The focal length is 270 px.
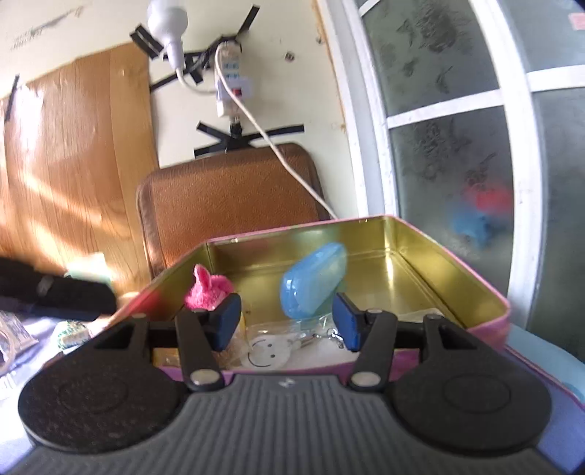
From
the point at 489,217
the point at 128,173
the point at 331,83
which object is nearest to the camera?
the point at 489,217

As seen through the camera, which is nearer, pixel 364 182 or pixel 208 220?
pixel 208 220

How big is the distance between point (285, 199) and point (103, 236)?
394mm

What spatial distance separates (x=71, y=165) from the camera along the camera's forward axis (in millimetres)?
427

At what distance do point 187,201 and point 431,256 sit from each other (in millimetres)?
418

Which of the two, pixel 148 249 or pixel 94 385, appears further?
pixel 148 249

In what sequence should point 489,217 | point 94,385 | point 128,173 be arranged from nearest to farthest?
point 94,385, point 489,217, point 128,173

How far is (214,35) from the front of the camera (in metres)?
0.467

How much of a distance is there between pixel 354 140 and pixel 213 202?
1.091 feet

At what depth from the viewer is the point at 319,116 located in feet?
1.853

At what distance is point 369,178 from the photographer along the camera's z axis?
575 millimetres

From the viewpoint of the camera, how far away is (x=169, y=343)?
83 millimetres

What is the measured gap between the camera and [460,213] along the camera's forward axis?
38.9 cm

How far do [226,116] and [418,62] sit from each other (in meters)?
0.377

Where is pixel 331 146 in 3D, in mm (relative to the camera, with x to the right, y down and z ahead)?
(102, -195, 583)

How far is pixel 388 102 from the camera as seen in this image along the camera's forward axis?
49.1 cm

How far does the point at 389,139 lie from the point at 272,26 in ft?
1.245

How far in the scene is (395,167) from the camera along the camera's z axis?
0.533 meters

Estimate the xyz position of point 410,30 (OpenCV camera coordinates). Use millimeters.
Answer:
(222, -363, 347)

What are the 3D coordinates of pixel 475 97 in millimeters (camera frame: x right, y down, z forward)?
(267, -194, 280)

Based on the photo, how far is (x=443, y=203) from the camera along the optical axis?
42.3 centimetres

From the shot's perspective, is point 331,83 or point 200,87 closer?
point 200,87

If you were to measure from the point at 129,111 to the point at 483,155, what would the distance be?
2.080ft
